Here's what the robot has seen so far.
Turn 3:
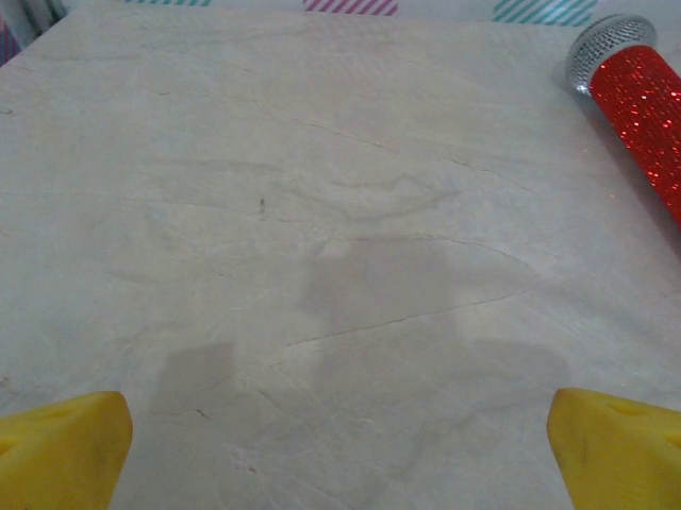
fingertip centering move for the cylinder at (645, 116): 0.17 meters right, 0.04 meters up
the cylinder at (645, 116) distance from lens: 0.22 meters
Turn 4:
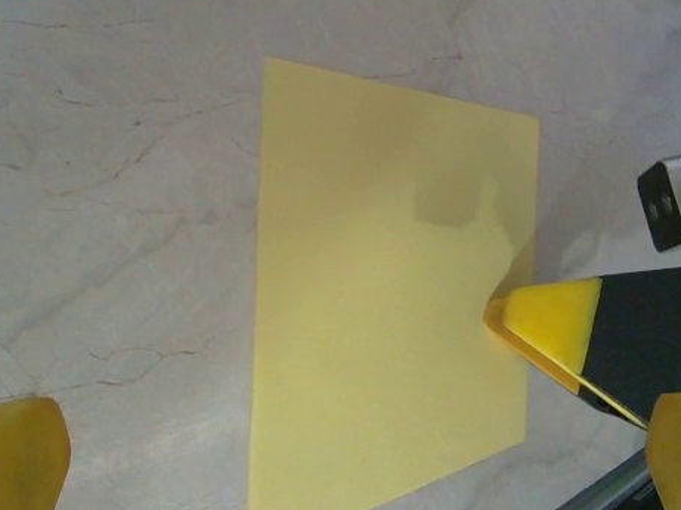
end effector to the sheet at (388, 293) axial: 0.16 meters
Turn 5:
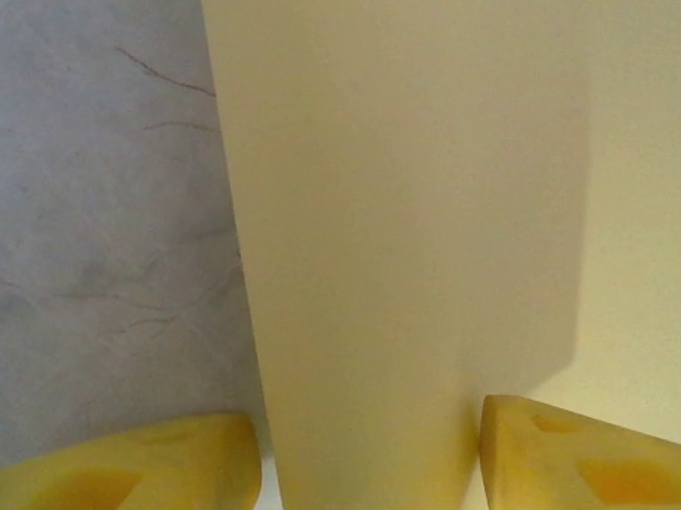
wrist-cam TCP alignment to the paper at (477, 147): 0.02 meters right, 0.04 meters up
